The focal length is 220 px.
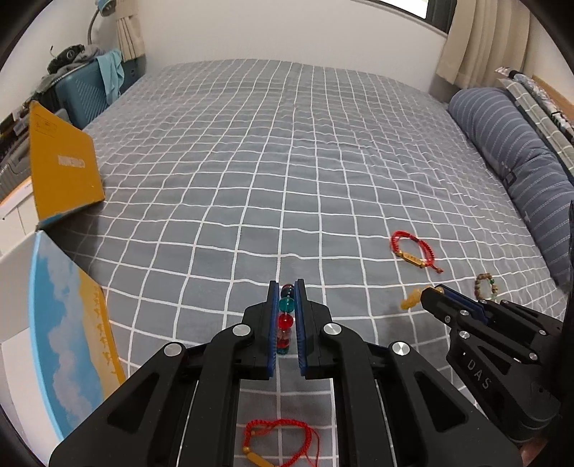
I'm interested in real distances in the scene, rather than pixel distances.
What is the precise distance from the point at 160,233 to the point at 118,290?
9.2cm

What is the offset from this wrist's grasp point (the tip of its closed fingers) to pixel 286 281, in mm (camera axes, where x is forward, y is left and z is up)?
(99, -1, -13)

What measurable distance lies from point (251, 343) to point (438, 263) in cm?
29.4

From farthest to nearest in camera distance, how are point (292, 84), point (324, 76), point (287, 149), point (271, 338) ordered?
point (324, 76), point (292, 84), point (287, 149), point (271, 338)

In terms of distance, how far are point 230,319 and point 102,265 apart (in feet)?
0.616

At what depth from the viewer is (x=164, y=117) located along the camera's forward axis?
1.594ft

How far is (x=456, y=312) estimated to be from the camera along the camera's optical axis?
11.0cm

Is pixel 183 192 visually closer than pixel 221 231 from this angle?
No

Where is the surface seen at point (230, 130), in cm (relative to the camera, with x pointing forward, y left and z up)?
(44.2, 12.1, 23.5)

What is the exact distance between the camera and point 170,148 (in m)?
0.387

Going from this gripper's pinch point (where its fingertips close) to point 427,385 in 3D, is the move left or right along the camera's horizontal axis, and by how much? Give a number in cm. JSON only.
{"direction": "right", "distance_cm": 4.5}

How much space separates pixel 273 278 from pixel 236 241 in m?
0.064

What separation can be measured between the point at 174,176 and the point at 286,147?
0.703 feet

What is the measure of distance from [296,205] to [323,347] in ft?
0.804

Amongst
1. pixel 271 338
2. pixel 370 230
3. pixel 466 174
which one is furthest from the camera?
pixel 466 174

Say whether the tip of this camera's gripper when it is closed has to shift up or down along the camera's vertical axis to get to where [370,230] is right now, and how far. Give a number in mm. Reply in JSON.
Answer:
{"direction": "up", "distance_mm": 42}

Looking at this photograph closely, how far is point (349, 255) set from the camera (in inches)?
10.06

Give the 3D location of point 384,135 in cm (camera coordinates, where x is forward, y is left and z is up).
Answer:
(50.1, -26.4, 26.8)

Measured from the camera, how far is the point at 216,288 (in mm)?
216

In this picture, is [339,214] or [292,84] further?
[292,84]

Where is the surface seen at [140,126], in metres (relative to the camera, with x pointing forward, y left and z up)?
(0.456, 0.397, 0.300)

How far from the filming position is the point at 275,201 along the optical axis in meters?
0.304

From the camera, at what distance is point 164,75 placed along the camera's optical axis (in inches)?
26.34

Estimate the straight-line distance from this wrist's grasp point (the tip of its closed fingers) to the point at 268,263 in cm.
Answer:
11.2

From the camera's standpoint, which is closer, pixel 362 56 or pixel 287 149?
pixel 287 149

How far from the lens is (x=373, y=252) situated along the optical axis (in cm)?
26.2

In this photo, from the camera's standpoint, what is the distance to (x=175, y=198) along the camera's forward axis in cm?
29.4
